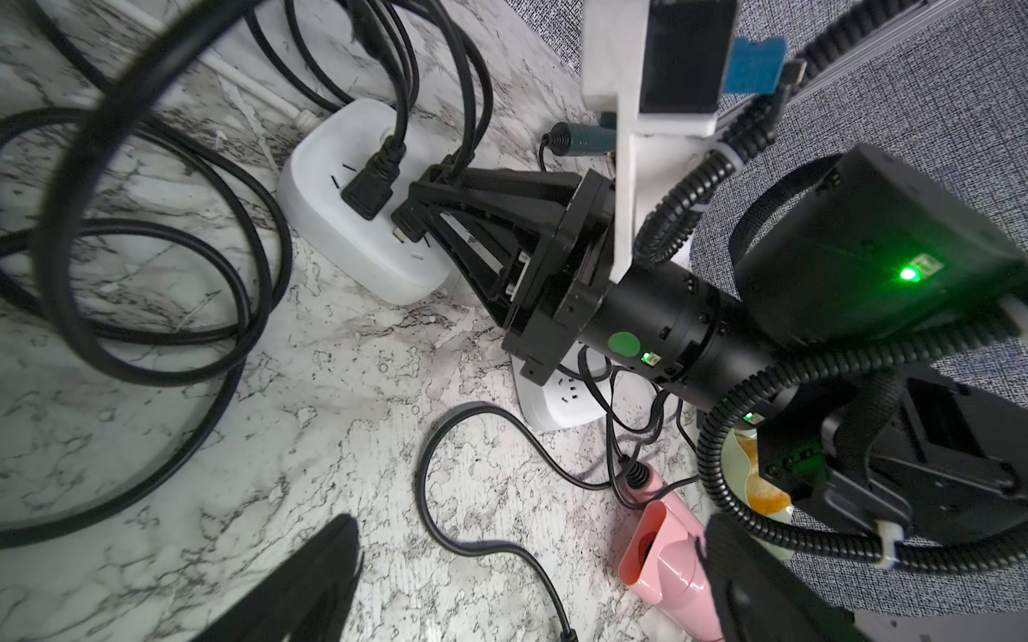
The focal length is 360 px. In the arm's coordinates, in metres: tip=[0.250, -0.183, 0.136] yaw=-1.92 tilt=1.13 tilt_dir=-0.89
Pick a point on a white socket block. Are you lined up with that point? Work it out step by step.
White socket block: pixel (401, 268)
Spot straight below the gripper: (338, 516)
Error right in the image ≈ -0.003 m
Error up in the image ≈ 0.114 m
Image right, in the arm's axes = (cos(yaw), sin(yaw)) = (cos(-1.92), sin(-1.92)) = (-0.342, -0.940)
Image up, in the arm's axes = (-sin(yaw), cos(yaw)) = (0.940, -0.342)
Move = error right × image right + error up × image up = -0.003 × (-0.342, -0.940) + 0.114 × (0.940, -0.342) = (0.108, -0.036) m
Target = tip + move = (0.250, -0.183) + (0.108, -0.036) = (0.358, -0.219) m
Distance to move = √(0.108² + (-0.036)²) = 0.114 m
Lined up (within 0.02 m)? 0.114 ≥ 0.02, so no
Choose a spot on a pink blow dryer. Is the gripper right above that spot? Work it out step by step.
Pink blow dryer: pixel (658, 569)
Spot straight below the gripper: (338, 516)
Error right in the image ≈ 0.244 m
Error up in the image ≈ -0.043 m
Image right, in the arm's axes = (cos(yaw), sin(yaw)) = (cos(-1.92), sin(-1.92)) = (-0.342, -0.940)
Image up, in the arm's axes = (-sin(yaw), cos(yaw)) = (0.940, -0.342)
Move = error right × image right + error up × image up = 0.244 × (-0.342, -0.940) + (-0.043) × (0.940, -0.342) = (-0.124, -0.215) m
Target = tip + move = (0.250, -0.183) + (-0.124, -0.215) = (0.126, -0.398) m
Distance to move = √((-0.124)² + (-0.215)²) = 0.248 m
Lined up (within 0.02 m)? 0.248 ≥ 0.02, so no
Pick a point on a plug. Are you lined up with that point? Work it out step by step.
Plug: pixel (365, 192)
Spot straight below the gripper: (338, 516)
Error right in the image ≈ -0.032 m, ignoring height (the point only appears right of the landing spot because of the viewpoint)
Error up in the image ≈ 0.140 m
Image right, in the arm's axes = (cos(yaw), sin(yaw)) = (cos(-1.92), sin(-1.92)) = (-0.342, -0.940)
Image up, in the arm's axes = (-sin(yaw), cos(yaw)) = (0.940, -0.342)
Move = error right × image right + error up × image up = -0.032 × (-0.342, -0.940) + 0.140 × (0.940, -0.342) = (0.143, -0.018) m
Target = tip + move = (0.250, -0.183) + (0.143, -0.018) = (0.393, -0.201) m
Distance to move = √(0.143² + (-0.018)²) = 0.144 m
Lined up (within 0.02 m)? 0.144 ≥ 0.02, so no
